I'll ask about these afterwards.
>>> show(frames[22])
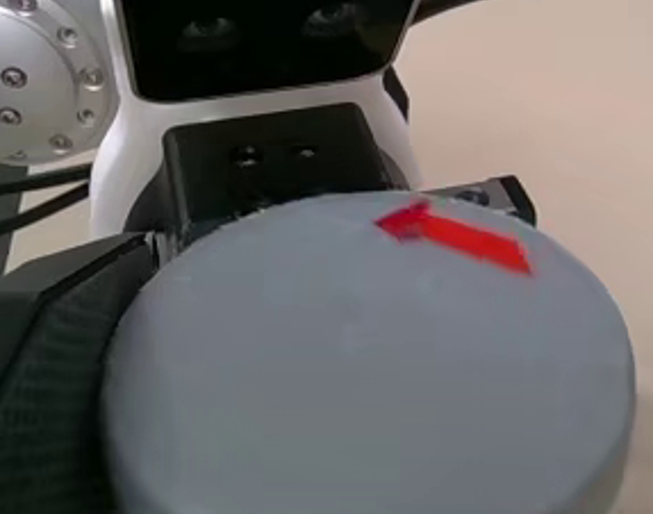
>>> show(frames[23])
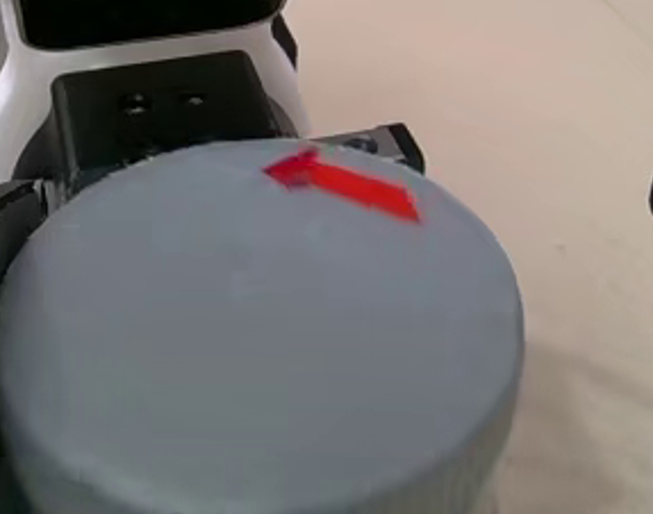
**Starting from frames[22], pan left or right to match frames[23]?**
right

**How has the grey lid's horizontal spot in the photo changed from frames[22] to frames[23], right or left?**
left

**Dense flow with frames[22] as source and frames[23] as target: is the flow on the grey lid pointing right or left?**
left

